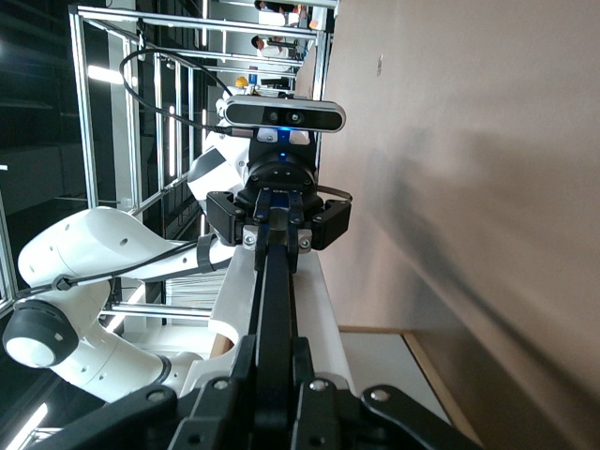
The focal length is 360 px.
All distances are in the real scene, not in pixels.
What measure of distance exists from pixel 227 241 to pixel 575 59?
245 millimetres

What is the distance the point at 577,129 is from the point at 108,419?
0.246 m

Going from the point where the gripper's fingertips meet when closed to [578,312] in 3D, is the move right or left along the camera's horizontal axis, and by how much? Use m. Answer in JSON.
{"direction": "right", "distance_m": 0.153}

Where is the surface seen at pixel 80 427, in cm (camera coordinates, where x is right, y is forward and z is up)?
(-6.0, 9.7, -5.4)

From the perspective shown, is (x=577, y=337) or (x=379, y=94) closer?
(x=577, y=337)

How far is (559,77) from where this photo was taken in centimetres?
20.8

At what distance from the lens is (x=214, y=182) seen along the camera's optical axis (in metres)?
0.409

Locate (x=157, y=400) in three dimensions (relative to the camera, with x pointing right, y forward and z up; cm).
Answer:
(-4.3, 10.8, -5.2)

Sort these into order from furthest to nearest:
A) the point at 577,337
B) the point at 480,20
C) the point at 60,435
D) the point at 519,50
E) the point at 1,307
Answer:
the point at 1,307
the point at 480,20
the point at 519,50
the point at 577,337
the point at 60,435

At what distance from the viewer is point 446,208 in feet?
1.105

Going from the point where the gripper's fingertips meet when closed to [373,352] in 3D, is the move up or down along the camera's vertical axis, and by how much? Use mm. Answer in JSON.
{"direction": "down", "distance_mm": 64}

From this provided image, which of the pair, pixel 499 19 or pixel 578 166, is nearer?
pixel 578 166

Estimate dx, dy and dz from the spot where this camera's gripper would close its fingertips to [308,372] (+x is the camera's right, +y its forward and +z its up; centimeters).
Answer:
(1.3, -3.4, 0.7)

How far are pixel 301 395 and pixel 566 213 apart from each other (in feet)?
0.581

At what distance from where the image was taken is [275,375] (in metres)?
0.133

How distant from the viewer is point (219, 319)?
0.214 meters

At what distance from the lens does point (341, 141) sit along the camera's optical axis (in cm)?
90.4

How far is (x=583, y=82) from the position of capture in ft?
0.627

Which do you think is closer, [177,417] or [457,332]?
[177,417]

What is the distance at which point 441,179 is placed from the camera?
0.352 meters

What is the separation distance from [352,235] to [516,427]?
1.676 ft

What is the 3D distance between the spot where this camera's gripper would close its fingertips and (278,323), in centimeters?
1.8

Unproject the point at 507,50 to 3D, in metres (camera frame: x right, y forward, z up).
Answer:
(0.147, 0.258, 0.127)

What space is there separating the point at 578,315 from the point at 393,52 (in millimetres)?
459

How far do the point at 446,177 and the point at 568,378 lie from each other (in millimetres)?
198

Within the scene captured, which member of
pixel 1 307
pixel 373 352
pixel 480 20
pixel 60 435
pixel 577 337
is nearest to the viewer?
pixel 60 435

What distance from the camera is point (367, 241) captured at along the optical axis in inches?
23.65
